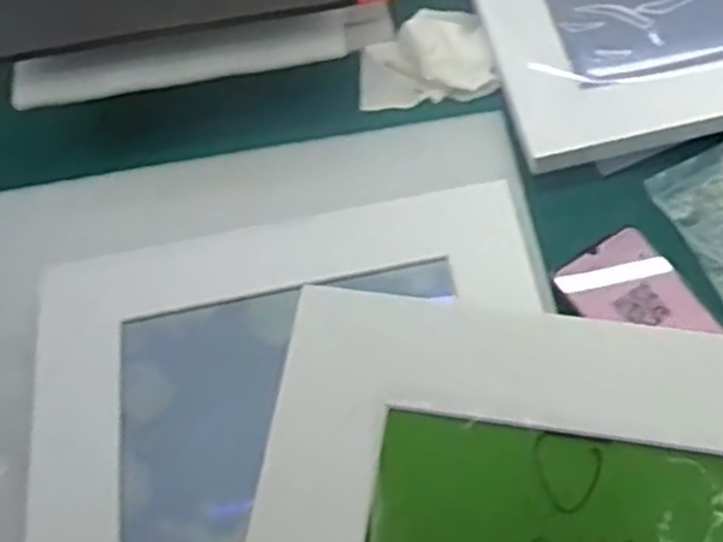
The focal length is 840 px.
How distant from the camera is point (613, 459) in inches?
13.49

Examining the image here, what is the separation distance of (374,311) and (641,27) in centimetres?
35.9

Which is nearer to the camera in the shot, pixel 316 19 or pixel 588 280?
pixel 588 280

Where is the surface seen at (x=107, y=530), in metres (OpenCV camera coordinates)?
(-0.130, 0.136, 0.481)

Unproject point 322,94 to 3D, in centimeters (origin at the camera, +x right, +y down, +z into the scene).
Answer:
(-2.6, -13.3, 62.8)

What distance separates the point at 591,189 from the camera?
1.810 ft

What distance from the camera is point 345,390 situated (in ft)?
1.24

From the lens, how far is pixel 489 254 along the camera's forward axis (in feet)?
1.72

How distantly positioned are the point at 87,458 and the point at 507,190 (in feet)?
0.97

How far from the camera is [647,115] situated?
0.56 metres

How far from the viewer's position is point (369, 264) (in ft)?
1.76

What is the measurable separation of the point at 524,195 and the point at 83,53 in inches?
12.11

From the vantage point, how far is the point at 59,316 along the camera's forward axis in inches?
21.33

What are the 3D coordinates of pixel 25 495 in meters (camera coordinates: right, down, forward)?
(-0.177, 0.120, 0.498)

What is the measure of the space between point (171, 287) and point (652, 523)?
33.1 cm

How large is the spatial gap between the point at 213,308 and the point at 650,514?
301 mm

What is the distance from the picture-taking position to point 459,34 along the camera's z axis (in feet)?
2.04

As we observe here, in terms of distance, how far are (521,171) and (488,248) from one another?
0.07 meters

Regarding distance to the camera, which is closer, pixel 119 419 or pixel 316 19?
pixel 119 419

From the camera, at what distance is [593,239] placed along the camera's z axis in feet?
1.78
